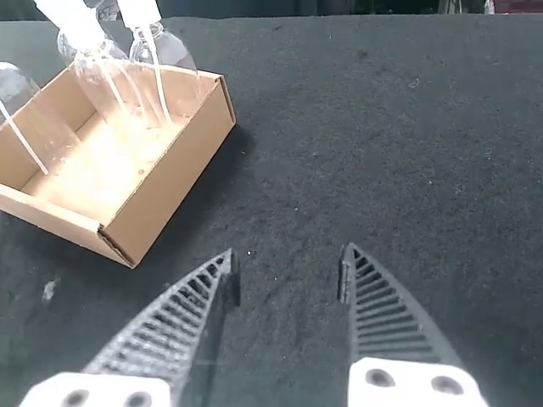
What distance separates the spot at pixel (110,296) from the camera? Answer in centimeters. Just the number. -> 24.7
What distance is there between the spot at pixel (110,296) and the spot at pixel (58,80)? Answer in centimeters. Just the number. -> 19.4
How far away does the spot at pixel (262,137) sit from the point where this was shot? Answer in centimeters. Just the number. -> 30.3
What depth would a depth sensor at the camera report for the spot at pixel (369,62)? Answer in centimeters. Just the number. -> 33.2
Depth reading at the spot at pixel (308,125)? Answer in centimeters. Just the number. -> 30.3
